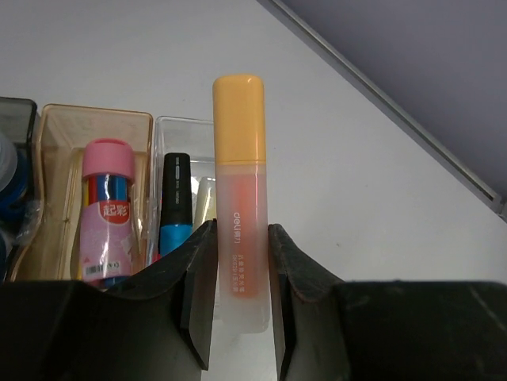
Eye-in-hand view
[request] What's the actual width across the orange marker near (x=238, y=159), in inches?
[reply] I'd estimate 0.9in.
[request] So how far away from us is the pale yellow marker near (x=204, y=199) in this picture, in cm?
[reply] About 29.9cm.
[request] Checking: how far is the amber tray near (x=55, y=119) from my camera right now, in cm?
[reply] Depth: 24.1cm.
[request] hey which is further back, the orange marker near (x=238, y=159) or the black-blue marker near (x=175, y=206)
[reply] The farther one is the black-blue marker.
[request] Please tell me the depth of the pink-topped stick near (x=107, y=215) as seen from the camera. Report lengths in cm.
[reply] It's roughly 23.6cm from the lens.
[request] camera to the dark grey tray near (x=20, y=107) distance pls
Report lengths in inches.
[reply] Maybe 8.8in.
